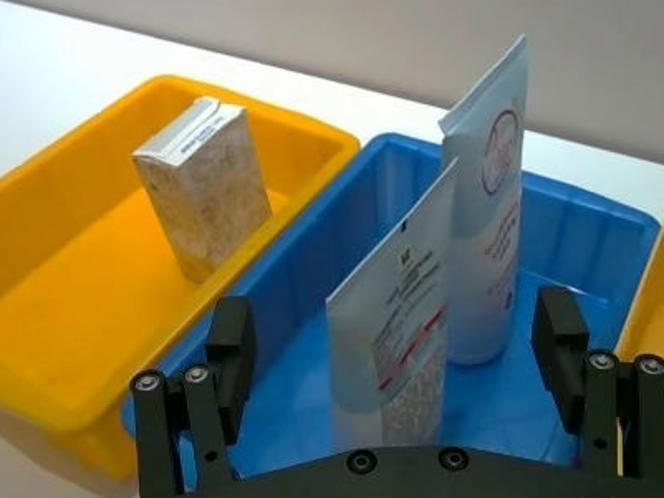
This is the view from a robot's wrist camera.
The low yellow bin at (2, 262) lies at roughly 42.7 centimeters from the camera.
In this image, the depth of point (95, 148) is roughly 45.4 centimeters.
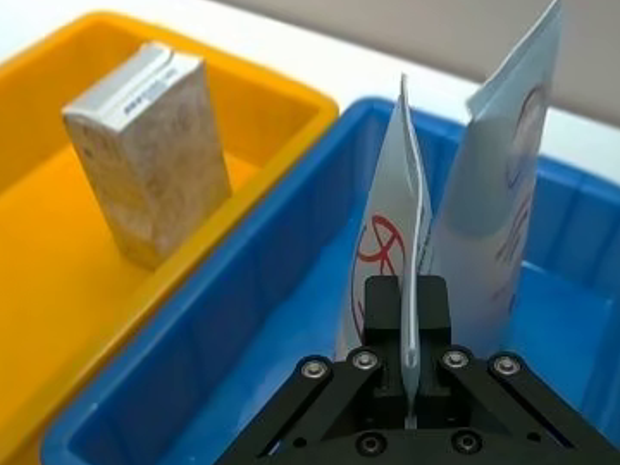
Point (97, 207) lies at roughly 41.2 centimeters from the camera.
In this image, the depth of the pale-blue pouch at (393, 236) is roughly 17.9 centimeters.
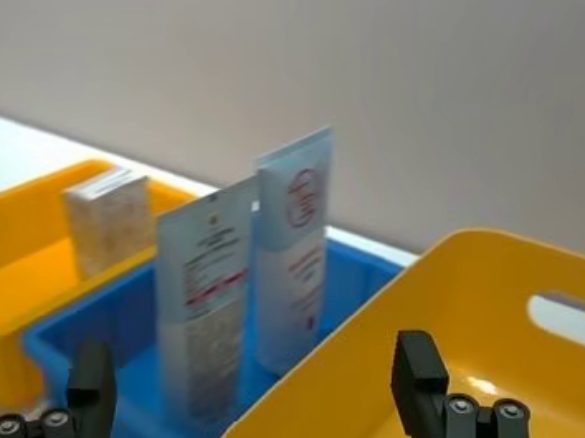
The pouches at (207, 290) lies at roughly 36.4 centimeters from the camera.
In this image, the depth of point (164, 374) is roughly 38.5 centimeters.
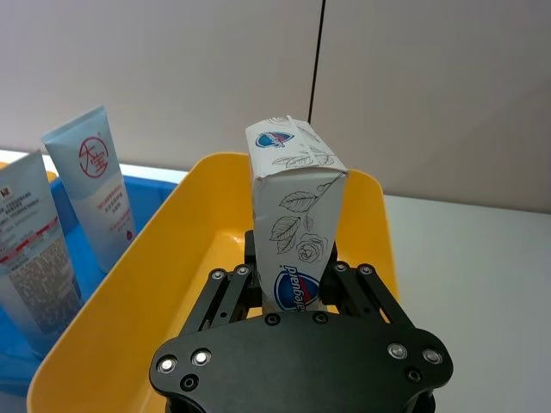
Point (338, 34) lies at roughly 41.2 centimeters from the camera.
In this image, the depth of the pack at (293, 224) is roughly 12.3 centimeters.
